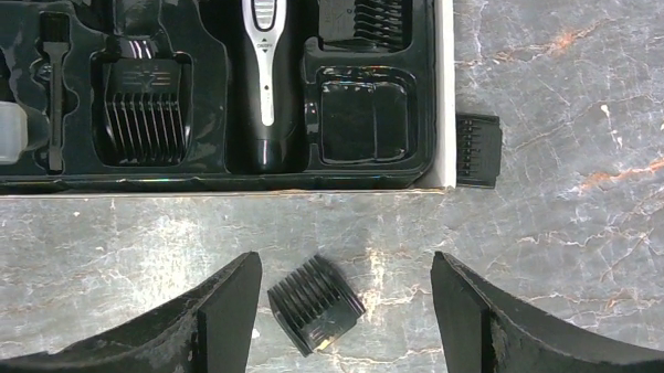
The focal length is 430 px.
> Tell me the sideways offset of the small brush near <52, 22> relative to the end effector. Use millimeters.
left by 153 mm
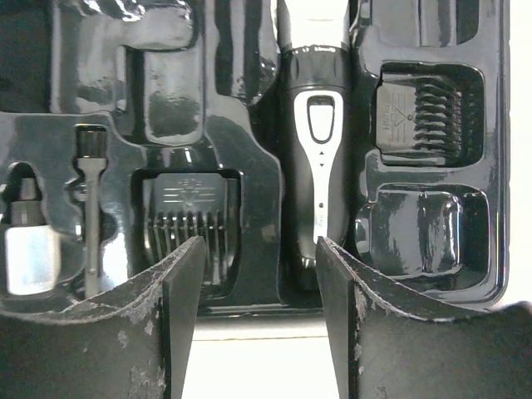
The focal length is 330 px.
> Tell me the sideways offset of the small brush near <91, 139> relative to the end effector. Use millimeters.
left by 81 mm
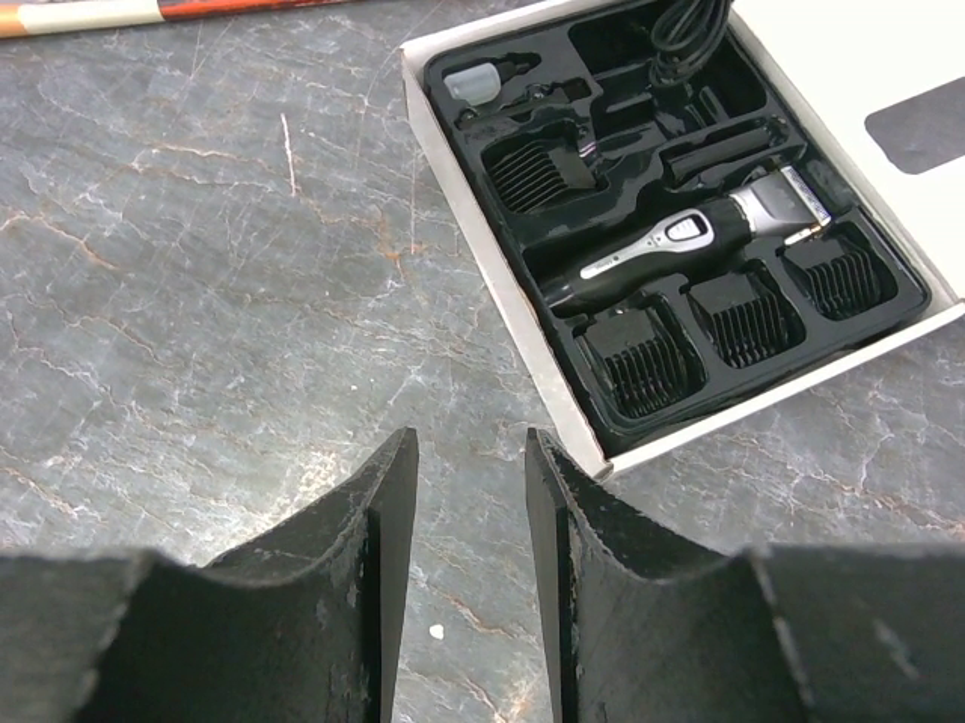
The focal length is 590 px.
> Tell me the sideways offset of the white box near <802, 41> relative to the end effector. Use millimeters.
right by 200 mm
